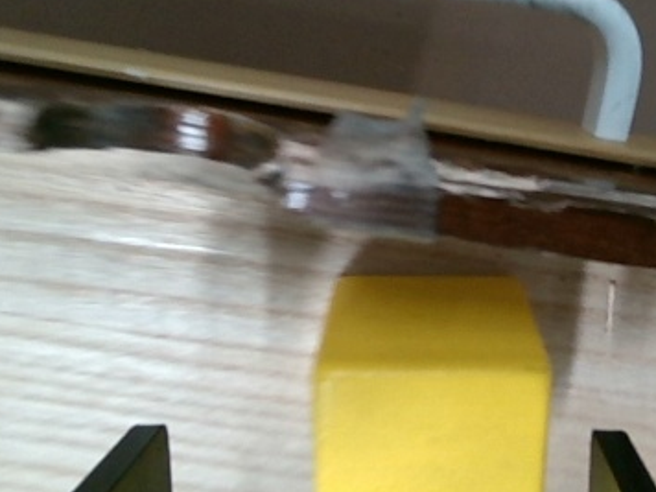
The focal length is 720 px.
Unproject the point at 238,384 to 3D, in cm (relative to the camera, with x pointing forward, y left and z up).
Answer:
(21.1, 2.4, -3.9)

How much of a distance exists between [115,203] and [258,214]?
37 millimetres

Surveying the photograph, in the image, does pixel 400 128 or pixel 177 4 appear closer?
pixel 400 128

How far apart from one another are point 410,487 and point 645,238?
79 mm

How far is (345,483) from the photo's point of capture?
6.22 inches

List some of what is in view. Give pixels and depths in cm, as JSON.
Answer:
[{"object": "yellow block", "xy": [430, 419], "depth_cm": 15.0}]

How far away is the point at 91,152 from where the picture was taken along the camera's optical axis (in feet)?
0.404

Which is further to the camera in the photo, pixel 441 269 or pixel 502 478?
pixel 441 269

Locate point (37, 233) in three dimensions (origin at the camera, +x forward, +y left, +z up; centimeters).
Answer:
(19.8, 7.4, 0.4)

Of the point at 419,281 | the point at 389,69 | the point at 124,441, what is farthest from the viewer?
the point at 389,69

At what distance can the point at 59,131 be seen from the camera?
0.120 meters

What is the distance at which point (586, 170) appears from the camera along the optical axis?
0.402 feet

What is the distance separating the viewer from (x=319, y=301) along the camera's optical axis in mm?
196

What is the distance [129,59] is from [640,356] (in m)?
0.148

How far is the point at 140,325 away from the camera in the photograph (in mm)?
207

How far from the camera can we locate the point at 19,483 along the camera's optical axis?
0.775ft

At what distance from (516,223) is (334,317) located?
0.064 m

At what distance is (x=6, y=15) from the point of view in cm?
28.6
